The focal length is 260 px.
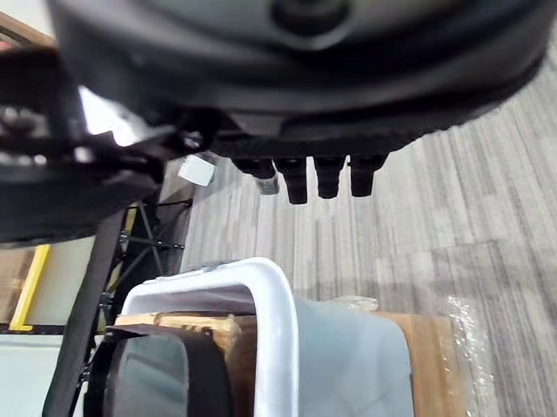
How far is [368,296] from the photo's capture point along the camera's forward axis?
70.0cm

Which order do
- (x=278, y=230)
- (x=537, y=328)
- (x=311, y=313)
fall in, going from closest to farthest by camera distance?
1. (x=311, y=313)
2. (x=537, y=328)
3. (x=278, y=230)

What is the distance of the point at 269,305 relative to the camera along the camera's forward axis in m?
0.209

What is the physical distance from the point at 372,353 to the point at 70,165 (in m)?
0.384

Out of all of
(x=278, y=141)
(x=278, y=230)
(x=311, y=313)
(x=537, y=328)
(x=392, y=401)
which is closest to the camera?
(x=278, y=141)

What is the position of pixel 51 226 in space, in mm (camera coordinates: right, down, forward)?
(-67, 4, 75)

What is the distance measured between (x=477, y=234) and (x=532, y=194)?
0.400 ft

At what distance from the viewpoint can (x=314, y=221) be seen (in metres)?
0.902

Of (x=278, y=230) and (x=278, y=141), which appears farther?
(x=278, y=230)

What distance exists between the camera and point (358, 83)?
0.051 meters

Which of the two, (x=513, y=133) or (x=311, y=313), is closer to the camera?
(x=311, y=313)

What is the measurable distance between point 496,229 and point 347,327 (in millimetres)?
441

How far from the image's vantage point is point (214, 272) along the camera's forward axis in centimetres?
26.1

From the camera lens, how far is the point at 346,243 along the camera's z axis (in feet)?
2.589

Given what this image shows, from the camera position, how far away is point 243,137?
2.67 inches

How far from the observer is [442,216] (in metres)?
0.617

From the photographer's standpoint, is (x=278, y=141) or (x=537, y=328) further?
(x=537, y=328)

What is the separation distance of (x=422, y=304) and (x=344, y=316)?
38.4 centimetres

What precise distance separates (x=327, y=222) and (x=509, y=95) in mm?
807

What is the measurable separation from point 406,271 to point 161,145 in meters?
0.686

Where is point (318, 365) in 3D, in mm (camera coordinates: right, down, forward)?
(32, 141, 242)

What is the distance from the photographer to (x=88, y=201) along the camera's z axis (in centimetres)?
7.0

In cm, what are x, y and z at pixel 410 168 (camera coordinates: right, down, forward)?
(33.7, -12.0, 70.1)
